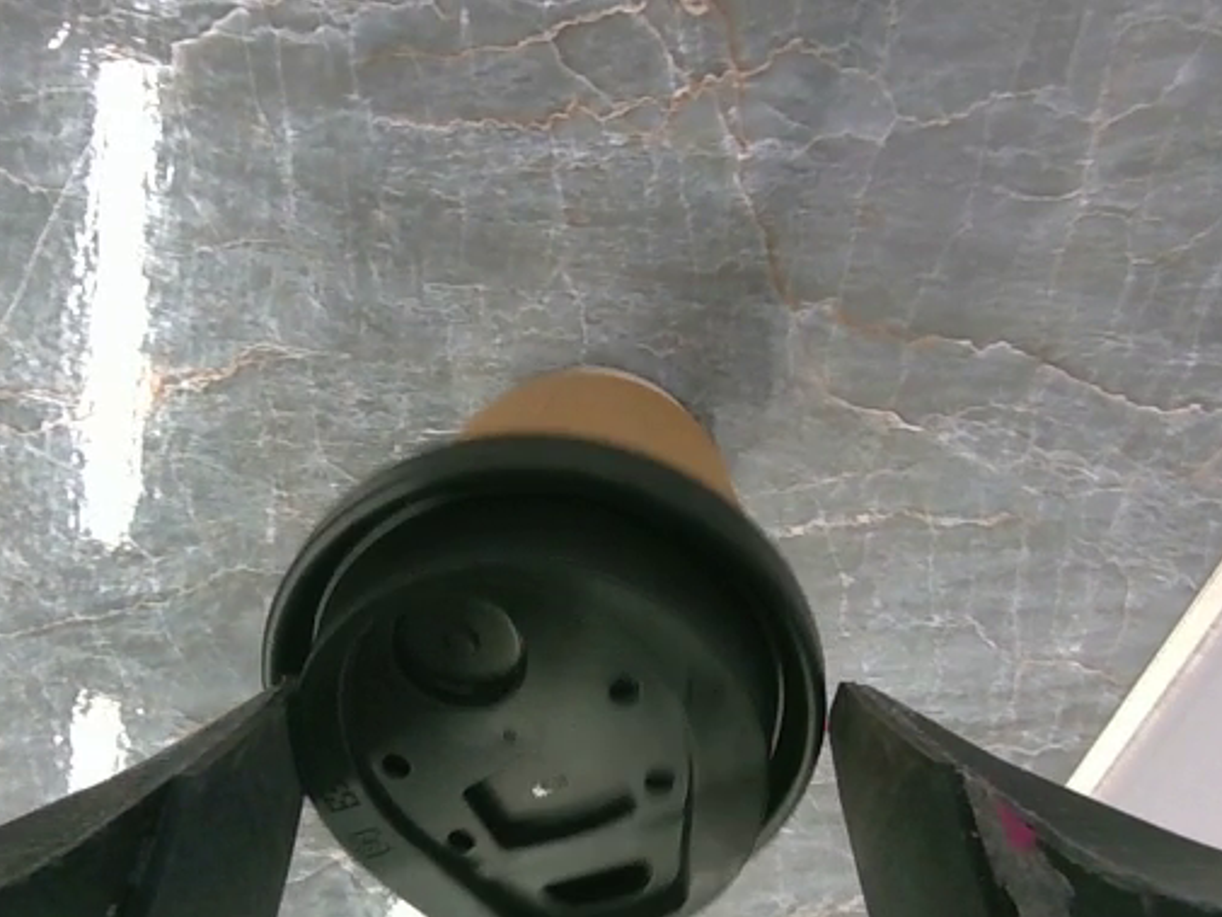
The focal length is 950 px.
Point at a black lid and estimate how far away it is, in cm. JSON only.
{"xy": [550, 649], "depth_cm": 13.0}
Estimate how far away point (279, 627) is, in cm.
14.4
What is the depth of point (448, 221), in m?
0.20
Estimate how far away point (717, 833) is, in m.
0.14
